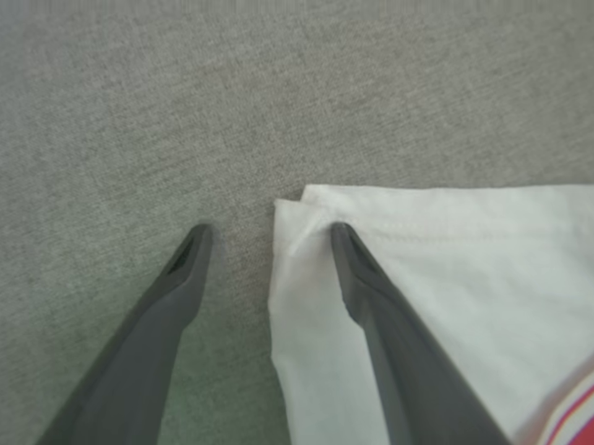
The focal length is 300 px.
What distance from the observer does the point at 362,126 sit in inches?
3.89

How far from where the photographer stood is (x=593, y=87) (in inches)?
4.28

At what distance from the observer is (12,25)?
0.217 ft

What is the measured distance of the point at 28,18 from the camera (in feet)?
0.220
